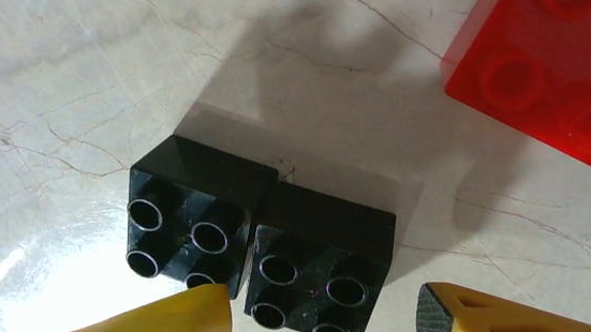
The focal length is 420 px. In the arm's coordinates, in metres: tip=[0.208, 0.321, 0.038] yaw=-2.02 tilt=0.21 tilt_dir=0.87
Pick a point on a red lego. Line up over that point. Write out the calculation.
Red lego: at (557, 53)
Spot straight below the gripper: (329, 287)
Offset right in the picture ≈ 0.037 m
Offset up in the picture ≈ 0.056 m
Picture right, in the arm's axes = (cos(yaw), sin(yaw)) = (cos(-2.02), sin(-2.02)) = (-0.434, -0.901)
Picture up, in the arm's axes = (-sin(yaw), cos(yaw)) = (0.901, -0.434)
Move = offset right × picture right + offset up × picture up = 0.037 × (-0.434, -0.901) + 0.056 × (0.901, -0.434) = (0.034, -0.058) m
New position = tip + move = (0.208, 0.321) + (0.034, -0.058) = (0.242, 0.263) m
Length of the move = √(0.034² + (-0.058)²) = 0.067 m
Lined up before moving (within 0.02 m)? 0.067 ≥ 0.02, so no
